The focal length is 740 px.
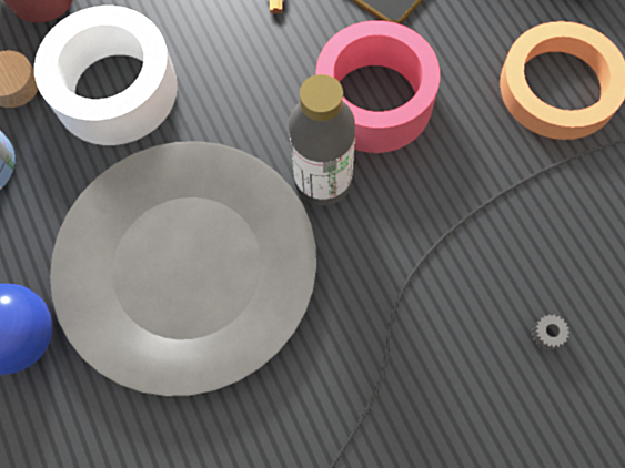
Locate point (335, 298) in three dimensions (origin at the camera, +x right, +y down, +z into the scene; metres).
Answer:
(0.019, 0.054, 0.617)

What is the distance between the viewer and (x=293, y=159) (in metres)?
0.591

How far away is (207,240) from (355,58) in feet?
0.698

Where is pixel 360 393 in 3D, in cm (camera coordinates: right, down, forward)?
(3.8, 12.6, 59.1)

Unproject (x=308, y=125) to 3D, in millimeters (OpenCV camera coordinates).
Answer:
(-3, -78, 533)

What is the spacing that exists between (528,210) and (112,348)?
0.366m

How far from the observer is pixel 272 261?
2.038 feet

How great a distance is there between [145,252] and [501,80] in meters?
0.353

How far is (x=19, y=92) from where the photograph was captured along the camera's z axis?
26.36 inches

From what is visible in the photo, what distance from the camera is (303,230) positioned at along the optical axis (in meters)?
0.619

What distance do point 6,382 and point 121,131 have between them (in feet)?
0.750

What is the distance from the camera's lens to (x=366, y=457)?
1.884 ft

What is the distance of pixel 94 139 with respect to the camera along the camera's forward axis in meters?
0.661

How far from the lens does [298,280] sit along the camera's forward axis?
607mm

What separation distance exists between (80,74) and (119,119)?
0.097 meters

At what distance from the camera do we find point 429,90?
62.7 centimetres

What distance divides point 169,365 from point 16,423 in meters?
0.129

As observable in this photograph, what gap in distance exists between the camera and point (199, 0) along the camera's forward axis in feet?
2.363
